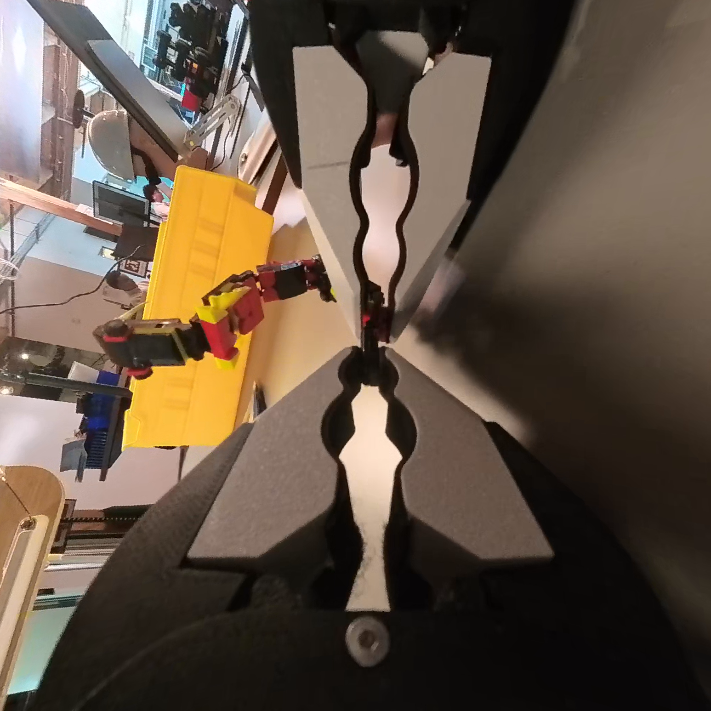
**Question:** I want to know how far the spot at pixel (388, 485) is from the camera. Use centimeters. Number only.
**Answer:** 15.8

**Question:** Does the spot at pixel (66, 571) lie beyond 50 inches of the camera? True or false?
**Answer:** True

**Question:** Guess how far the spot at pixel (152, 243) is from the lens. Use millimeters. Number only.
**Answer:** 2194

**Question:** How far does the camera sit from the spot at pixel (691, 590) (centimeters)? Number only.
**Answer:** 6.7

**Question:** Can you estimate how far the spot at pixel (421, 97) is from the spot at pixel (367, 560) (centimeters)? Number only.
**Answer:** 18.0

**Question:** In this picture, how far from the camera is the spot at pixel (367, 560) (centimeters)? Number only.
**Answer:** 15.8

